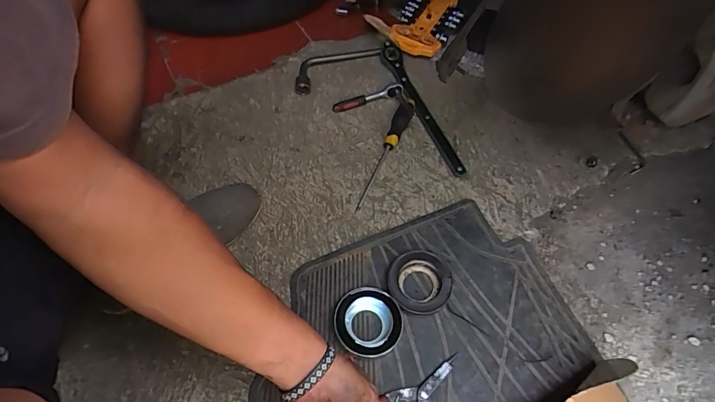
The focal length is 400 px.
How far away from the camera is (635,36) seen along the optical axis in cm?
60.4

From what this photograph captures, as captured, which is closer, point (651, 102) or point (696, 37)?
point (696, 37)

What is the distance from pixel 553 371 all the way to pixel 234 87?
756 mm

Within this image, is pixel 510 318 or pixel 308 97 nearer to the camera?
pixel 510 318

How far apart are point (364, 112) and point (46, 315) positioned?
59.3cm

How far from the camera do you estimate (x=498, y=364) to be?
55.4cm

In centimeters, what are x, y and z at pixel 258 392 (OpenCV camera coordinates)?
(-12.9, 25.0, 52.0)

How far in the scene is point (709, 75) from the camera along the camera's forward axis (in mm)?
628

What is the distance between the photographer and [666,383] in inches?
21.46

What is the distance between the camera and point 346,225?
66.5 centimetres

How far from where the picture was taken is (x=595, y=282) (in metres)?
0.627

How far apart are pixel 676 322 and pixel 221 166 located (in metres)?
0.767

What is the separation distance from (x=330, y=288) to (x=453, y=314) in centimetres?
18.7

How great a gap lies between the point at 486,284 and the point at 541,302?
0.273 ft

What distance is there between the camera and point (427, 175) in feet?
2.362

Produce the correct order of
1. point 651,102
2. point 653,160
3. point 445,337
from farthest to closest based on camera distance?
1. point 653,160
2. point 651,102
3. point 445,337

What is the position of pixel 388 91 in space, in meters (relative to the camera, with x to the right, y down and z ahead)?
(0.063, -0.218, 0.798)

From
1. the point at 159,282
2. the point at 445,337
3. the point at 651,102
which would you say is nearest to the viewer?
the point at 159,282

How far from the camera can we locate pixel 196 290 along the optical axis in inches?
12.93

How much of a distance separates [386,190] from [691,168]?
57.6 cm

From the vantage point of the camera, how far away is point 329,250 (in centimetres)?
64.0

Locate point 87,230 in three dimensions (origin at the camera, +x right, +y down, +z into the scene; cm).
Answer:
(-19.8, 2.1, 29.2)

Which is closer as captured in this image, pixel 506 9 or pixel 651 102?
pixel 506 9
